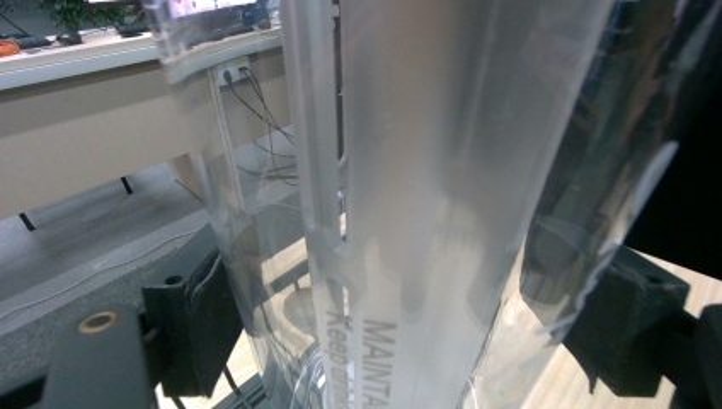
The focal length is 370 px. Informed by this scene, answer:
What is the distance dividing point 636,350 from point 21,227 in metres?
2.285

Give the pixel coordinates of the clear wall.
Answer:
(443, 205)

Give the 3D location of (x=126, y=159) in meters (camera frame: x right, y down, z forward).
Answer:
(-0.841, -0.163, 1.318)

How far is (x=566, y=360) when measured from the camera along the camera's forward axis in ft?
0.888

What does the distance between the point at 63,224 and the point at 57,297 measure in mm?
546

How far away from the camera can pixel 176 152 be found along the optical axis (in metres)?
1.429

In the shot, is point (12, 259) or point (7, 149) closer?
point (7, 149)

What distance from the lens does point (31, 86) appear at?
1080mm

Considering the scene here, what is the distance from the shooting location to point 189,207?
175.4 centimetres

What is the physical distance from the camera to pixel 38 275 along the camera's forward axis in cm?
140.8

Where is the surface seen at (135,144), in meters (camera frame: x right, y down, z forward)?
(-0.812, -0.219, 1.320)

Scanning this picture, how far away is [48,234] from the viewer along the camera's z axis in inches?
64.24

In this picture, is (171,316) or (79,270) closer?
(171,316)

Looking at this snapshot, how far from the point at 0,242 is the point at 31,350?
773 mm

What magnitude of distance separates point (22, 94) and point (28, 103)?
2.5 cm

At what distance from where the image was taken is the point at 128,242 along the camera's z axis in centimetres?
154.5

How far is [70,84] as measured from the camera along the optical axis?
1139 mm

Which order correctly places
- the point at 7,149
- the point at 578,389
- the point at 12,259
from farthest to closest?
1. the point at 12,259
2. the point at 7,149
3. the point at 578,389
